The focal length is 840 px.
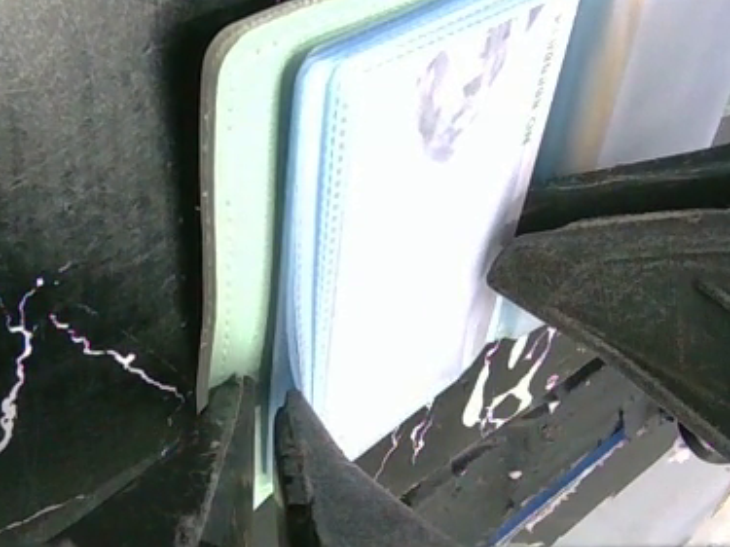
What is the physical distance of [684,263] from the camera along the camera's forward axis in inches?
6.15

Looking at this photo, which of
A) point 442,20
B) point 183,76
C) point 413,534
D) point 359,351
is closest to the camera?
point 413,534

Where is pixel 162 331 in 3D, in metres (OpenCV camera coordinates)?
(-0.032, 0.009, 0.129)

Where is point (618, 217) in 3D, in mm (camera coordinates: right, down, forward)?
(46, -10, 161)

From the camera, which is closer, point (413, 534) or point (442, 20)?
point (413, 534)

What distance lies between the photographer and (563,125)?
17.0 centimetres

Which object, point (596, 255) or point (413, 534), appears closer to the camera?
point (413, 534)

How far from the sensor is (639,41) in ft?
0.563

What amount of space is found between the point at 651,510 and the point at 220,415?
48.6 centimetres

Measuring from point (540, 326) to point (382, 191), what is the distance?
0.341ft

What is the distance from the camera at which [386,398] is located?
0.173 metres

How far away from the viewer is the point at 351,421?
0.167 meters

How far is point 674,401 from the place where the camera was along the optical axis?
0.170 m

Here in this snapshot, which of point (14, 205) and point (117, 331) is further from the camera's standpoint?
point (117, 331)

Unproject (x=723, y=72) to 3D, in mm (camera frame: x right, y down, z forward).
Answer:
(81, -46, 204)

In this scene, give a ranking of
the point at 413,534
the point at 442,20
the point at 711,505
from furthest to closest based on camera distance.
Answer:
the point at 711,505
the point at 442,20
the point at 413,534

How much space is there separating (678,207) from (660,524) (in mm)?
512

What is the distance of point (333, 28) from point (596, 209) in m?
0.081

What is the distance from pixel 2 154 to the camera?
0.304 ft

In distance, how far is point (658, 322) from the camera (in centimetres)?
16.5

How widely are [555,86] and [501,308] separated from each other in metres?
0.054

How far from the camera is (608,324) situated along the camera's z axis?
16.8 cm
